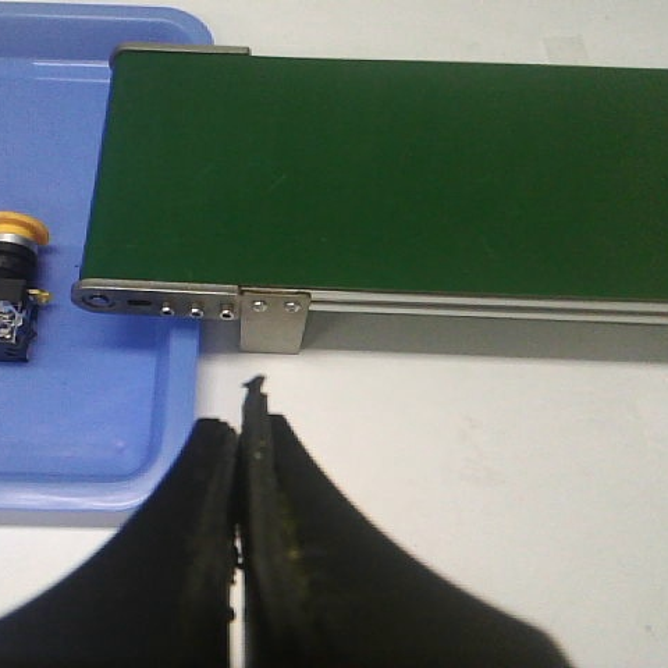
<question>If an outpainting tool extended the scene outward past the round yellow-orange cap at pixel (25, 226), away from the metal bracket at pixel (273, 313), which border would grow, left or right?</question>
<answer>Left.</answer>
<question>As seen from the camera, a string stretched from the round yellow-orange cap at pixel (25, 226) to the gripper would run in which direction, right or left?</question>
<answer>Right.</answer>
